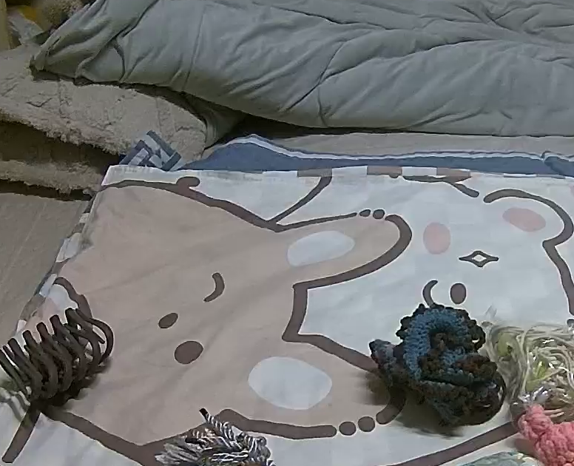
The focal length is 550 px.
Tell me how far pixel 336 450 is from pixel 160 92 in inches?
22.68

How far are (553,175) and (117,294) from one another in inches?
19.83

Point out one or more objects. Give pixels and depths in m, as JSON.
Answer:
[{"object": "cartoon-print sheet", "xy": [318, 229], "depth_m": 0.569}, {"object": "blue-brown scrunchie", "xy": [440, 366], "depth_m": 0.345}, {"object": "beige blanket", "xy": [44, 126], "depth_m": 0.686}, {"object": "pink crochet toy", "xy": [573, 440], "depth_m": 0.287}, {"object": "crumpled grey duvet", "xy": [466, 44], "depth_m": 0.819}]

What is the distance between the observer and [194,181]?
62.9cm

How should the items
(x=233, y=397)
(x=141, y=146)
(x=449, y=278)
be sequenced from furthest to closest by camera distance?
(x=141, y=146), (x=449, y=278), (x=233, y=397)

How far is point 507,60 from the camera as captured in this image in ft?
2.575

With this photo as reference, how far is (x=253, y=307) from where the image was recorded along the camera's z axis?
19.18 inches

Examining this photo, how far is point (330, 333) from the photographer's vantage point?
45.1cm

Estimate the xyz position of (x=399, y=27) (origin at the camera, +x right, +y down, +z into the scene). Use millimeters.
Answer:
(169, -343, 855)

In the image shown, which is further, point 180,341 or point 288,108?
point 288,108

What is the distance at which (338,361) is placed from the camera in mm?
424

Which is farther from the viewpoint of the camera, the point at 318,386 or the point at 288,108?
the point at 288,108

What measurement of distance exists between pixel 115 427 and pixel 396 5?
2.736 ft

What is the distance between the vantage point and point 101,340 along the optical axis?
42.9cm

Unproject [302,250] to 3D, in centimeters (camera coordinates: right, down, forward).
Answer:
(1.6, 1.7, 54.7)

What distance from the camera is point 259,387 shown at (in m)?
0.410

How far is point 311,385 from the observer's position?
0.406m

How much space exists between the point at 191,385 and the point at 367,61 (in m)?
0.561
